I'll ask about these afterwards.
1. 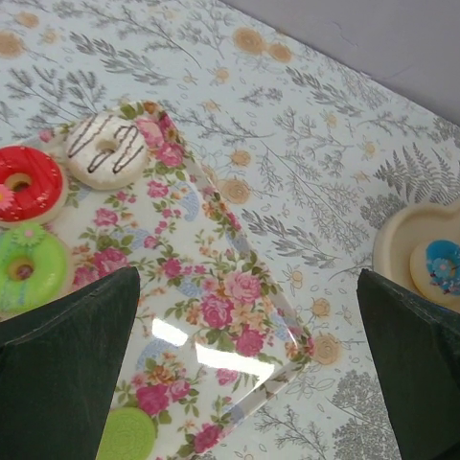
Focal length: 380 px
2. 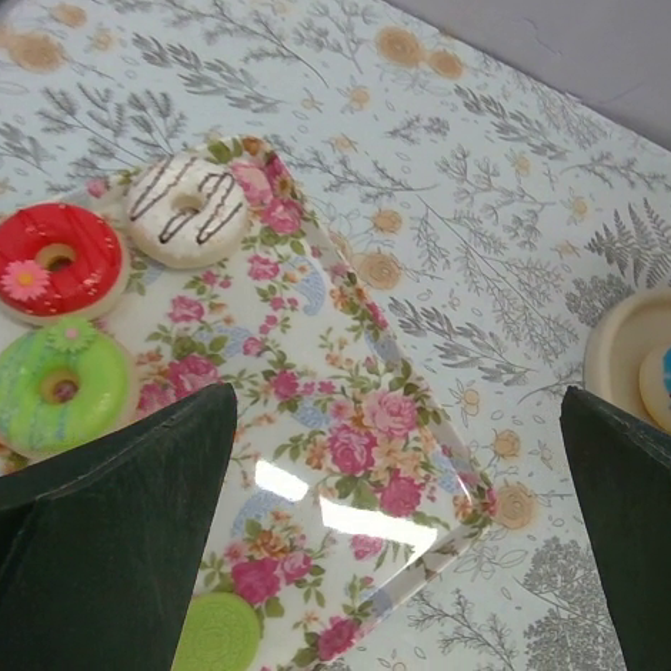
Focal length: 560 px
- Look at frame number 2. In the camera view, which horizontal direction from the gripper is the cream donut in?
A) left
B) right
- A
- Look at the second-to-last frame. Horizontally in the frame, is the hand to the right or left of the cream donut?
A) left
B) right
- B
